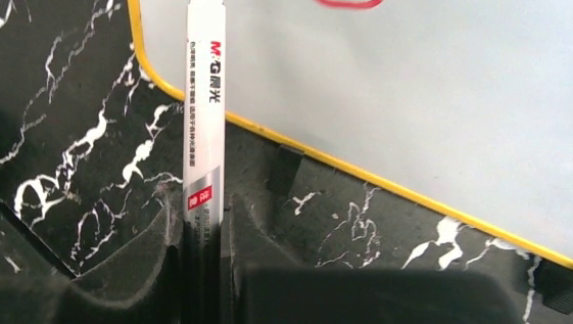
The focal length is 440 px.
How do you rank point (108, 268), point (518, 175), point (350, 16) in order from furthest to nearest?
point (518, 175) → point (350, 16) → point (108, 268)

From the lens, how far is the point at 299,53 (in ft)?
0.61

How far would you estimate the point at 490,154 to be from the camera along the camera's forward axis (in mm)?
192

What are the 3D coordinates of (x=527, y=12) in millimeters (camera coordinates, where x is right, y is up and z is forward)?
(72, 45, 142)

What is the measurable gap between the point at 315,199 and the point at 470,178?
0.277 ft

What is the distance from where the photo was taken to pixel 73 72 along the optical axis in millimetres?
267

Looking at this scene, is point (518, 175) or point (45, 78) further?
point (45, 78)

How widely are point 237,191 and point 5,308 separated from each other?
232 mm

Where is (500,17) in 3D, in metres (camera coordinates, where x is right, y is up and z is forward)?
(0.067, 0.045, 0.146)

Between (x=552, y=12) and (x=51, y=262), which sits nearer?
(x=552, y=12)

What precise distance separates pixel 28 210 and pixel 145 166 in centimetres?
8.6

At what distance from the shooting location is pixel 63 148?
0.879 ft

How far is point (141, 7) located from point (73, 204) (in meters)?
0.14

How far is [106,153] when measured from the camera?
0.874 feet

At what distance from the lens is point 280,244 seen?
261mm

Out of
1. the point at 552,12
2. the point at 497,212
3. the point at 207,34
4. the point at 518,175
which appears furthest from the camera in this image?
the point at 497,212

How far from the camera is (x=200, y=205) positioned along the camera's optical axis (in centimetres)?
10.6

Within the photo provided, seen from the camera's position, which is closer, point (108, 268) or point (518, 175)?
point (108, 268)

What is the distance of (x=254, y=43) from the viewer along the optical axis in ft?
0.62

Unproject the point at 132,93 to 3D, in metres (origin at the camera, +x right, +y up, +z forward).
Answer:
(-0.096, 0.043, 0.265)

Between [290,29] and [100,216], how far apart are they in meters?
0.17

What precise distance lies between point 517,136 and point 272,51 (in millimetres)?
101

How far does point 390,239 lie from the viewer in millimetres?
257
